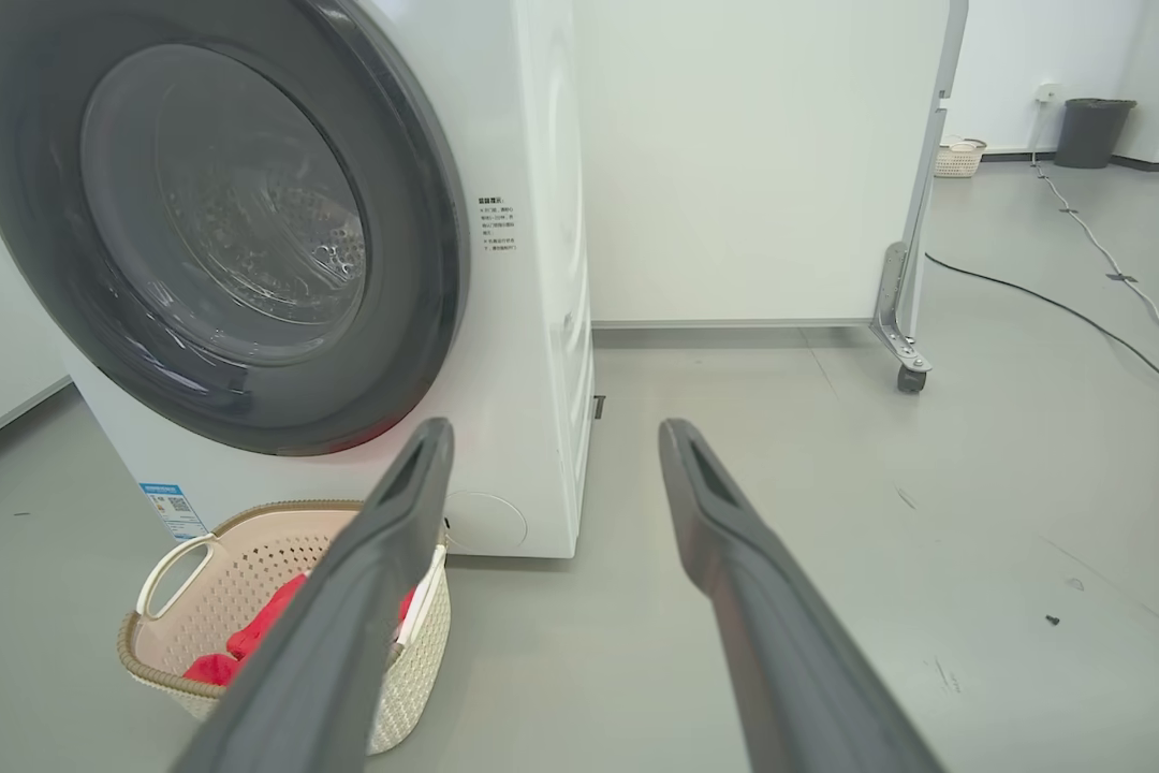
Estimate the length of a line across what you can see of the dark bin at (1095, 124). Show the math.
Actual size ≈ 27.5 cm
Opposite edges: (1086, 167), (1101, 99)
Apparent size = √((1101 − 1086)² + (167 − 99)²) = 70 px
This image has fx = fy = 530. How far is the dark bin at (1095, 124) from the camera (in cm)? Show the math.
Depth = focal length × actual size ÷ apparent size = 530 × 27.5 ÷ 70 = 208.2 cm
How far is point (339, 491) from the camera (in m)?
0.641
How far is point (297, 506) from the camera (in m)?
0.621
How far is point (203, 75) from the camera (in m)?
0.424
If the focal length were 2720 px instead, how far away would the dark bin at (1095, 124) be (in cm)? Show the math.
Depth = focal length × actual size ÷ apparent size = 2720 × 27.5 ÷ 70 = 1068.6 cm
